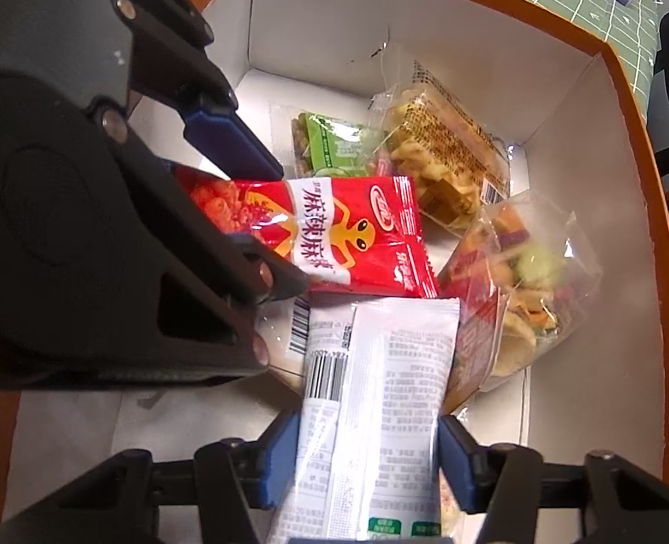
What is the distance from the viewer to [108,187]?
6.6 centimetres

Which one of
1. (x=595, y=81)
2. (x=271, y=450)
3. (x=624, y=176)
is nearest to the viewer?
(x=271, y=450)

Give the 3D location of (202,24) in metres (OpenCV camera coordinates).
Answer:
(-0.044, -0.082, 0.127)

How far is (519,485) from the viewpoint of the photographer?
0.072 meters

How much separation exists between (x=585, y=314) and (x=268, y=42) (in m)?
0.240

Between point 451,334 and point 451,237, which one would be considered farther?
point 451,237

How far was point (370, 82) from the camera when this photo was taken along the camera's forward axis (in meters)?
0.276

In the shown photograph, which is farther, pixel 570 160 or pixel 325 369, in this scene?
pixel 570 160

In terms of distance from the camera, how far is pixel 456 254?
0.675ft

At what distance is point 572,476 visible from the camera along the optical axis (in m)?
0.078

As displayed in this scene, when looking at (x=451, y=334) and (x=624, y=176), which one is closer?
(x=451, y=334)

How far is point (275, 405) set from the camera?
200 millimetres

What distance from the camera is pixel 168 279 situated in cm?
7.6

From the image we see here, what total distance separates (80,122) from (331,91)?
0.244 meters

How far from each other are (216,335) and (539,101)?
0.259 metres

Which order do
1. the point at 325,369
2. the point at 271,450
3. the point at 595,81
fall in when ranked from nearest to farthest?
the point at 271,450 → the point at 325,369 → the point at 595,81

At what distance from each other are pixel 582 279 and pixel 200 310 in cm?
17.4

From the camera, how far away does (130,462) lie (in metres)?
0.079

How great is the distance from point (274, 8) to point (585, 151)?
0.195m

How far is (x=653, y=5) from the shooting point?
0.570 meters

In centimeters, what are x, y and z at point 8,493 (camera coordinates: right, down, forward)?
(-9.1, 5.6, 8.8)

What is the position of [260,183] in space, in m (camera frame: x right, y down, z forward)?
(-0.028, -0.034, 0.168)

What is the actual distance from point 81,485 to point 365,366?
99 millimetres
